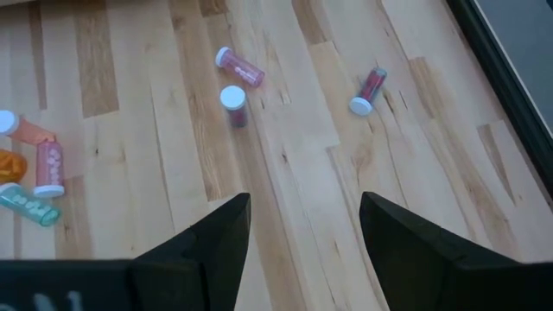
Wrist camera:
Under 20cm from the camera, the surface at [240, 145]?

No

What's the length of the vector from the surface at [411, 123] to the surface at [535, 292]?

~35.4cm

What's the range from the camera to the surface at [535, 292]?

~3.9cm

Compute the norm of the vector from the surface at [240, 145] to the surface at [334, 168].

~12.0cm

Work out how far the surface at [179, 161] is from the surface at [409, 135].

~29.2cm

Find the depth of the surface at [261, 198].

~33.1cm

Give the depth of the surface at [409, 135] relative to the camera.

~35.6cm

